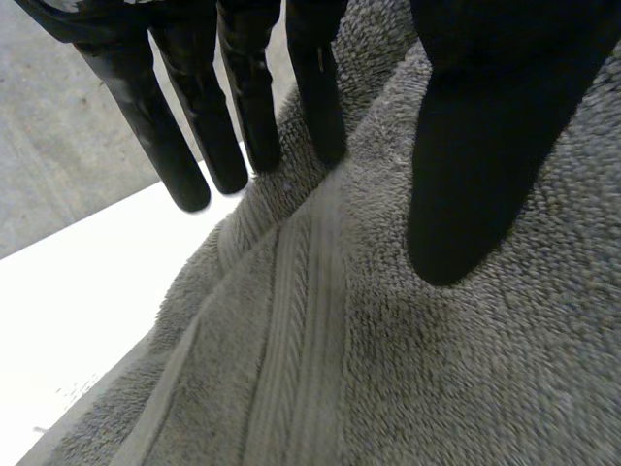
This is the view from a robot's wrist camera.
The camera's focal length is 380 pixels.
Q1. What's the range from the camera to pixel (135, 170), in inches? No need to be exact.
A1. 24 inches or so.

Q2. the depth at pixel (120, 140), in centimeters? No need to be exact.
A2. Maybe 59 centimeters.

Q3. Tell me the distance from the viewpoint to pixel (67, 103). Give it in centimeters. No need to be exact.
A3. 54 centimeters or so.

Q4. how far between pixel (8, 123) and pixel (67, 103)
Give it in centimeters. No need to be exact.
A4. Looks like 8 centimeters.

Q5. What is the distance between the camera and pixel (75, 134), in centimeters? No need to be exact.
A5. That's 55 centimeters.

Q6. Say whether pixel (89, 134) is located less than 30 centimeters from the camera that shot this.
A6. No.

